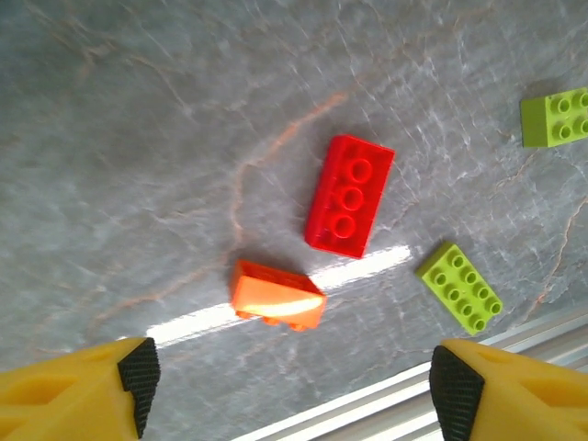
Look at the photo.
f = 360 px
How long does the red brick at (349, 194) measure from end to end? Roughly is fine. Write numbers in words. Six centimetres.
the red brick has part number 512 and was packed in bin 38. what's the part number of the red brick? 512
Camera-to-red brick at (349, 194) range? Roughly is fine. Write numbers in words. Twenty centimetres.
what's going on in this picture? a gripper with yellow fingers is over a grey marbled surface with a few colourful toy building bricks lying on it.
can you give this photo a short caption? toy bricks scattered on a grey marbled surface
Please give distance of the orange brick at (276, 296) from the red brick at (349, 194). Roughly is fine. Write numbers in words. Seven centimetres.
The red brick at (349, 194): how wide? Roughly is fine. Write numbers in words. Four centimetres.
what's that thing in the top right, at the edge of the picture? a lime green toy brick
